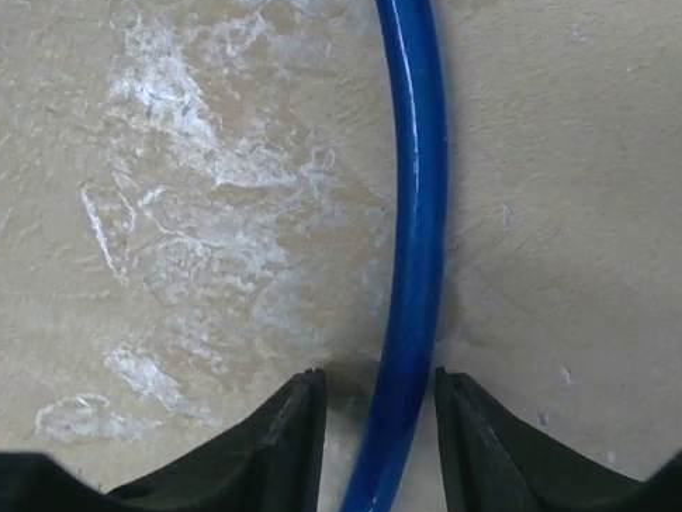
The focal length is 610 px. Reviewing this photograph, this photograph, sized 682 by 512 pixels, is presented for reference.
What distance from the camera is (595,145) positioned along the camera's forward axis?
14.1cm

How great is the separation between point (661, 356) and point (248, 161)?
11.4cm

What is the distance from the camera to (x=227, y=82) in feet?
0.483

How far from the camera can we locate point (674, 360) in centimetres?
14.8

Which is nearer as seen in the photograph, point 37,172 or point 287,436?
point 287,436

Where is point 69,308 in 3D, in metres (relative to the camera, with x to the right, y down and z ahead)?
(-0.069, 0.013, 0.161)

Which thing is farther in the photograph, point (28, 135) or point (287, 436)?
point (28, 135)

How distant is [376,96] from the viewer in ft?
0.474

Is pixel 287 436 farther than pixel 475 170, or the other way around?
pixel 475 170

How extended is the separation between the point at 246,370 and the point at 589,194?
96 mm

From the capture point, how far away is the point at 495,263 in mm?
149

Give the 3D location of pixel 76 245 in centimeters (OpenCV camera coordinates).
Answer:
(-6.6, -0.3, 15.8)

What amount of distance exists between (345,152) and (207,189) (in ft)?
0.115

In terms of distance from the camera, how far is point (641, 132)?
140mm

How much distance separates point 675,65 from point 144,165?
0.425ft

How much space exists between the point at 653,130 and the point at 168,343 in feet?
0.430

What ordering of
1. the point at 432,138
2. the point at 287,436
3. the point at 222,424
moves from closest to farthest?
the point at 287,436
the point at 432,138
the point at 222,424

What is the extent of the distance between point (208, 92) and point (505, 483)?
112 mm

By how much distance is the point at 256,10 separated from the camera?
0.471 feet

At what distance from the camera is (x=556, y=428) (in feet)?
0.506

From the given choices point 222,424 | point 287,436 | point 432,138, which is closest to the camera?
point 287,436

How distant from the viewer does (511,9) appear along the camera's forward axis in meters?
0.138

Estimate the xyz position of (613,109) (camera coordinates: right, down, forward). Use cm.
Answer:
(6.5, -3.5, 13.9)
